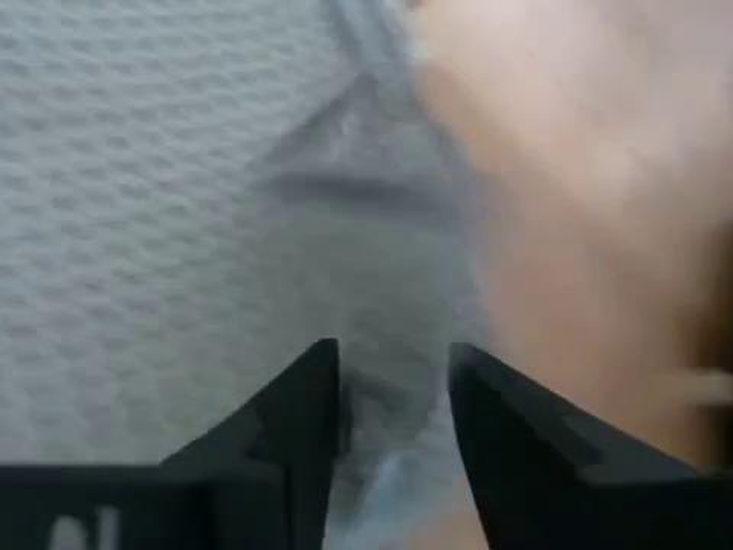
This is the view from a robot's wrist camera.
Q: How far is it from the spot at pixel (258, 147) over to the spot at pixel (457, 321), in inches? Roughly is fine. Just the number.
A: 3
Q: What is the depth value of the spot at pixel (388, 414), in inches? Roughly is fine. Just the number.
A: 5
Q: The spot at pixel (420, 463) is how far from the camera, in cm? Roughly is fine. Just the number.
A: 13
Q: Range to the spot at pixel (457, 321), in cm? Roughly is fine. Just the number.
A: 15
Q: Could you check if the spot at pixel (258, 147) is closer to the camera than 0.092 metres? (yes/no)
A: no
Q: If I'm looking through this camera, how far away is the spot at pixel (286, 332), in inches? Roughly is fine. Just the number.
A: 5
